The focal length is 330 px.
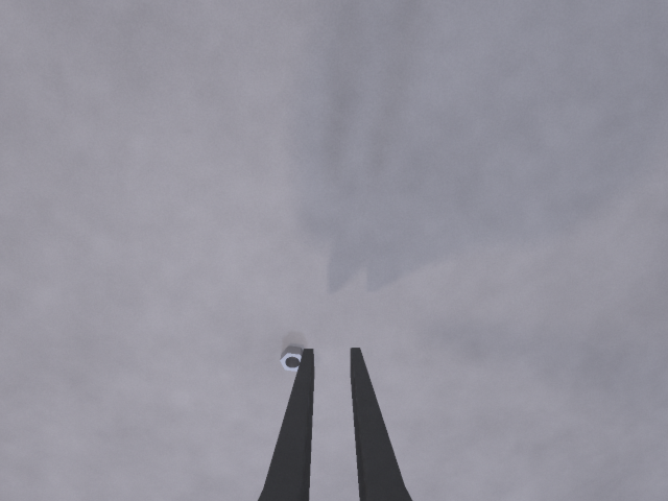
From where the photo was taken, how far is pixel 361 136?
154mm

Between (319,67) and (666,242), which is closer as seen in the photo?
(319,67)

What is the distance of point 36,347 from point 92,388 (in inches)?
1.60

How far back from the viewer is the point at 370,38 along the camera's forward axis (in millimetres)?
139

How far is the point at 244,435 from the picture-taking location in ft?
0.755

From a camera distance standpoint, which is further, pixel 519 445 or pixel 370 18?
pixel 519 445

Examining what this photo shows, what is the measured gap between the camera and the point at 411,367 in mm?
210

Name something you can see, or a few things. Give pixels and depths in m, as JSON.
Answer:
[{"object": "nut", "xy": [291, 353], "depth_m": 0.195}]

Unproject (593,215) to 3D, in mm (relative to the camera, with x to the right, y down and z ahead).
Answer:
(134, -18, 172)

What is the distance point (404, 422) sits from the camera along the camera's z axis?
0.749ft

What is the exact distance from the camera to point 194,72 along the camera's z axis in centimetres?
14.3

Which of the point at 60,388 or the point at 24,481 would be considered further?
the point at 24,481

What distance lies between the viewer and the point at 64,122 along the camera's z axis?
0.490ft

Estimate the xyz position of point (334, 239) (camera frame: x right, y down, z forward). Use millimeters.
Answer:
(0, -6, 174)

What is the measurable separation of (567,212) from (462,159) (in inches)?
2.51

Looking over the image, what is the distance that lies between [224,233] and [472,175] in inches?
4.99

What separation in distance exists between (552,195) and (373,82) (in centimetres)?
10.5

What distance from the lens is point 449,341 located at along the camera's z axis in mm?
202
